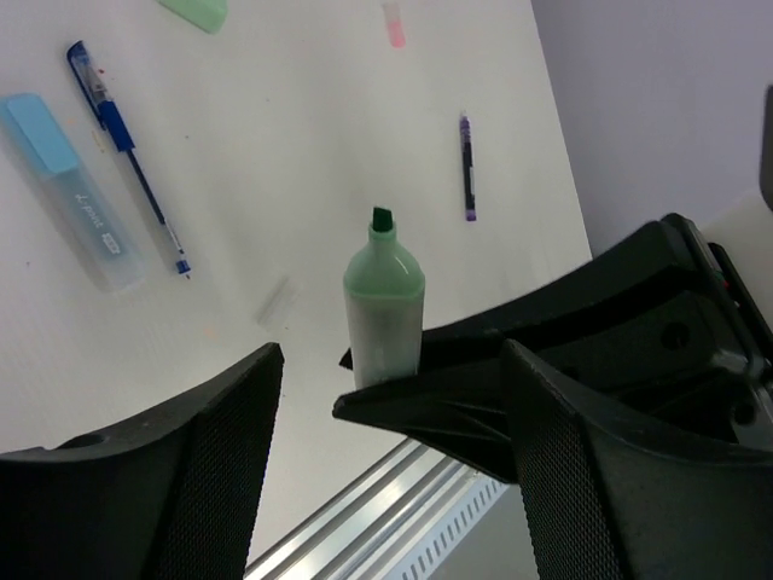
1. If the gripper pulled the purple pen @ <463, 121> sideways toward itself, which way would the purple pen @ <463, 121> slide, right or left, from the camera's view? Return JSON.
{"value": "left"}
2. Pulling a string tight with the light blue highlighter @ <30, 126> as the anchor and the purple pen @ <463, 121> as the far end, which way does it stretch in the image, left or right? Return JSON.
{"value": "right"}
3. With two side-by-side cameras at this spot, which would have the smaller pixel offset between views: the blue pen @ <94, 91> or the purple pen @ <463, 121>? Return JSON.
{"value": "the purple pen"}
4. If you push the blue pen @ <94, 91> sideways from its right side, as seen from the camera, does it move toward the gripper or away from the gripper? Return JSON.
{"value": "away from the gripper"}
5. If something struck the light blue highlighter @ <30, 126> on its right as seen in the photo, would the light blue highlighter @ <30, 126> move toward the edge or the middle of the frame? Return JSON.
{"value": "the edge"}
